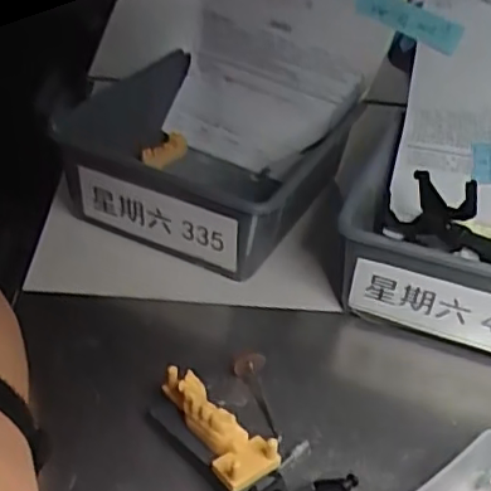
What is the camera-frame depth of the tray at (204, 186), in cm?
49.9
